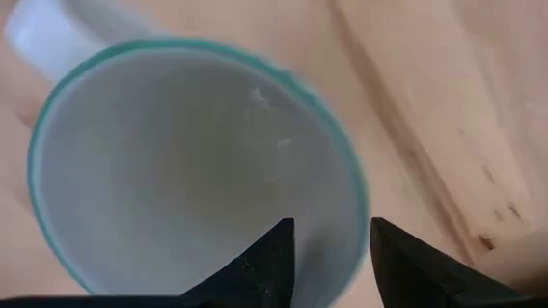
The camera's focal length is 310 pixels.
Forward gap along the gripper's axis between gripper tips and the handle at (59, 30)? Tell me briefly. Looks like 88 millimeters.
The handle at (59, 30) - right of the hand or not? No
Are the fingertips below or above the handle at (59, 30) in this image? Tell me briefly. In the image, the fingertips are below the handle at (59, 30).
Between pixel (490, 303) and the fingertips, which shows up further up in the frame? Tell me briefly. In the frame, the fingertips appear further up.
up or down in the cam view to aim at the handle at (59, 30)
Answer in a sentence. Move up in the image.
